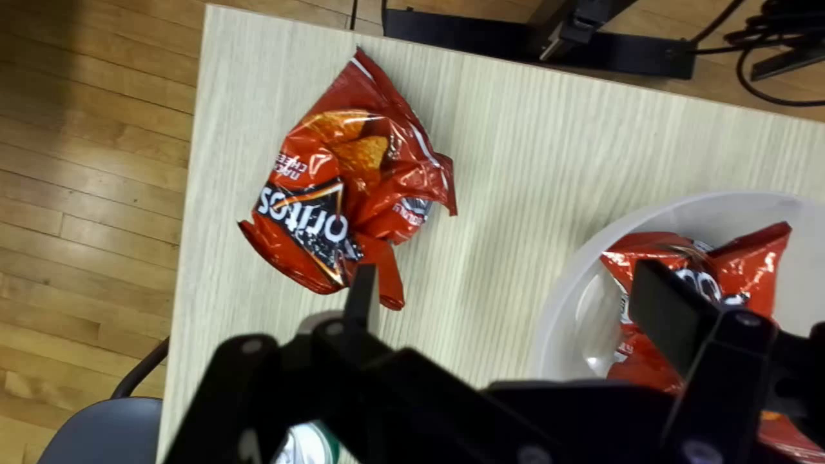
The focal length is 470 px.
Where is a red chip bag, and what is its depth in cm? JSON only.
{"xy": [359, 179], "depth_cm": 27.9}
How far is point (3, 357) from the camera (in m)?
1.233
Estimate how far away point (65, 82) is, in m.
1.122
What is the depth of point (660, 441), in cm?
7.4
